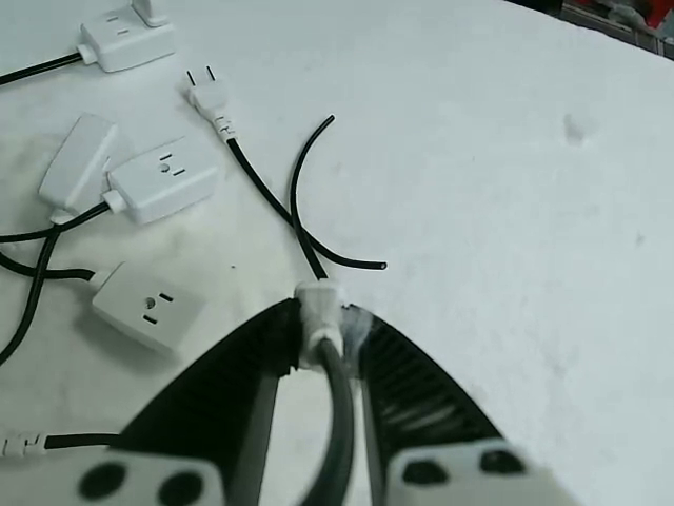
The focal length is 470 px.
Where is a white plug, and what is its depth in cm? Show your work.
Location: (132, 36)
Endpoints: (80, 53), (167, 21)
Apparent size = sqrt((167 - 80)**2 + (53 - 21)**2) = 93 px
Physical size ~ 5.3 cm
Distance from the camera = focal length * physical size / apparent size = 470 * 5.3 / 93 = 26.8 cm
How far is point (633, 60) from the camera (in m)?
0.387
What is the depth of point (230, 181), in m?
0.271
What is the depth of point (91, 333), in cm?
22.2
